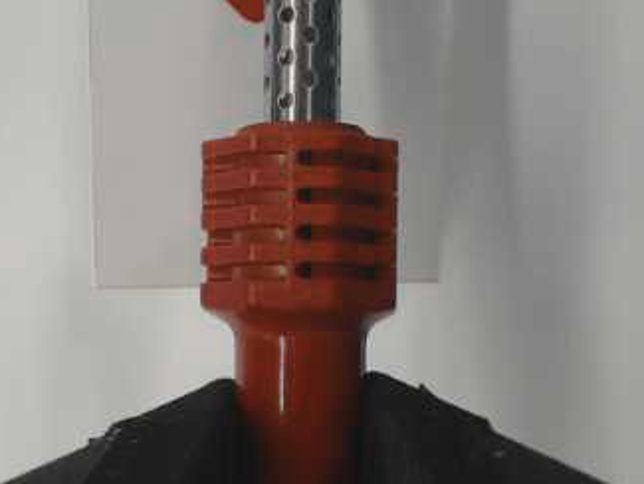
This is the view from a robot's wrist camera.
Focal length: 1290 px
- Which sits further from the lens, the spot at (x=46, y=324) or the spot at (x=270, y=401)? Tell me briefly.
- The spot at (x=46, y=324) is the farther one.
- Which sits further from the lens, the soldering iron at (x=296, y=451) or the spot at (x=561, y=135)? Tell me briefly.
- The spot at (x=561, y=135) is the farther one.
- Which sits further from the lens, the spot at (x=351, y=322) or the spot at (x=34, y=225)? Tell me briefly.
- The spot at (x=34, y=225) is the farther one.
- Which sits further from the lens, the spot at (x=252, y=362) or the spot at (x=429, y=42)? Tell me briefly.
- The spot at (x=429, y=42) is the farther one.
